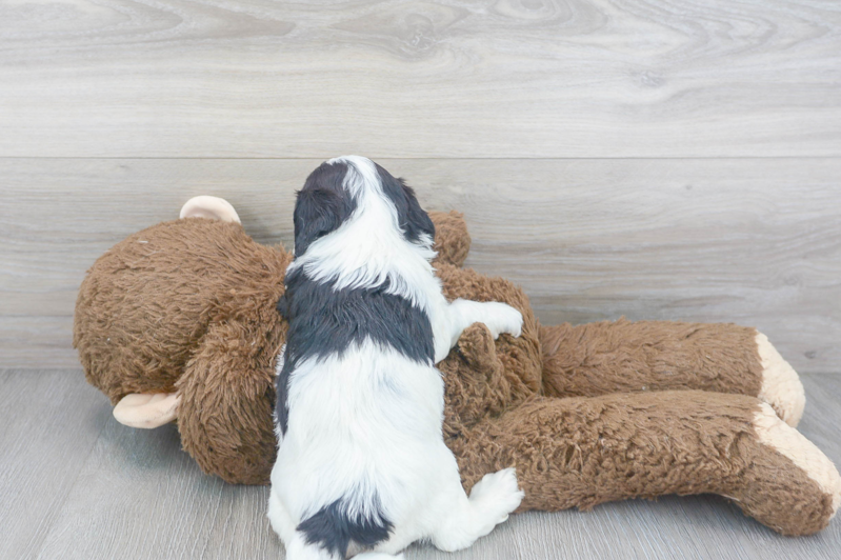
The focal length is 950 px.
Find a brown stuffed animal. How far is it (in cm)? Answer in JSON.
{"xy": [495, 392], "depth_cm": 68.1}
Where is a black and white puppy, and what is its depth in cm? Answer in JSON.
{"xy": [369, 386], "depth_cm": 59.6}
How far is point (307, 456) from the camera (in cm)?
59.6
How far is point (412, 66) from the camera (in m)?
0.75
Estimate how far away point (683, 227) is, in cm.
80.6
